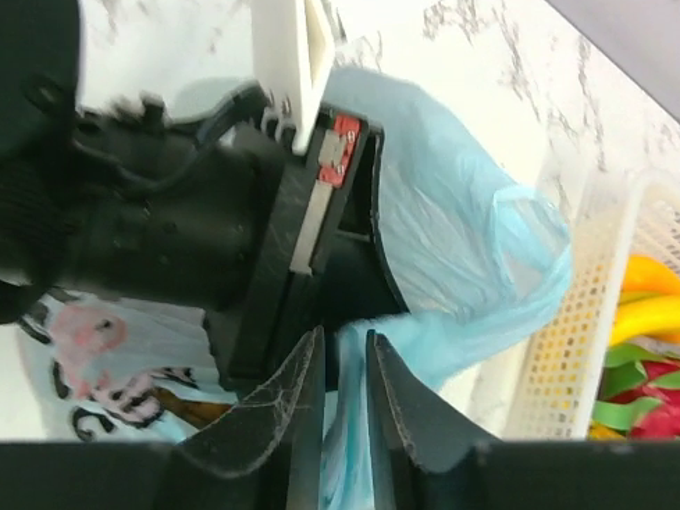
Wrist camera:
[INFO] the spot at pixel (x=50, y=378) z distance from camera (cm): 32.3
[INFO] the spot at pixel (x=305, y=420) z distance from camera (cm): 10.4
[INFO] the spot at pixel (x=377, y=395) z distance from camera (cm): 11.0
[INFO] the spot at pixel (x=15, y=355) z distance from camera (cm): 31.8
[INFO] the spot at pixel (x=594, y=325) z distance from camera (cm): 39.0
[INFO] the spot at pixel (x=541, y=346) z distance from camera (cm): 46.6
